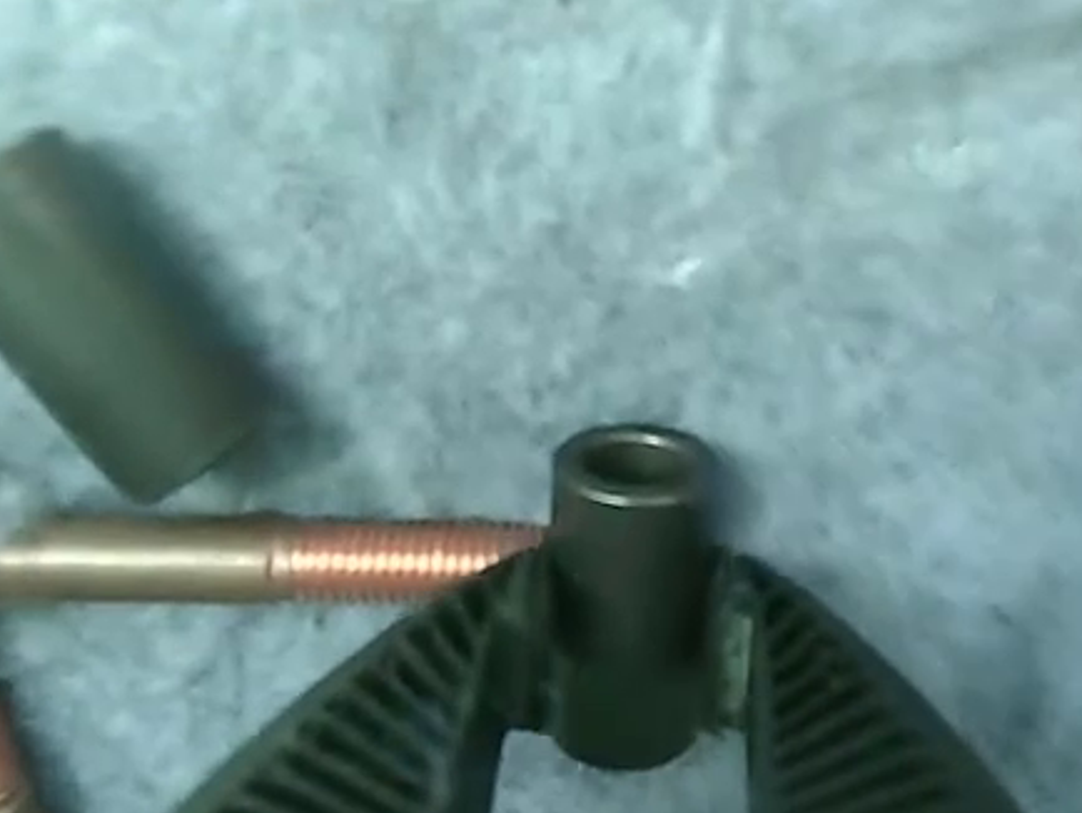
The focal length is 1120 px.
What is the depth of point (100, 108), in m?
0.101
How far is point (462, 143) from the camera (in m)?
0.102
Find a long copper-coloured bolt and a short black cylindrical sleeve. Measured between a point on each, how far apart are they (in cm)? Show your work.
Long copper-coloured bolt: at (195, 559), depth ≈ 11.5 cm
Short black cylindrical sleeve: at (631, 527), depth ≈ 10.7 cm
Difference across the image ≈ 4.5 cm
Depth difference = 11.5 - 10.7 = 0.8 cm
Total distance = √(difference across the image² + depth difference²) = √(4.5² + 0.8²) = 4.6 cm
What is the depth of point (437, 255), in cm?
10.6
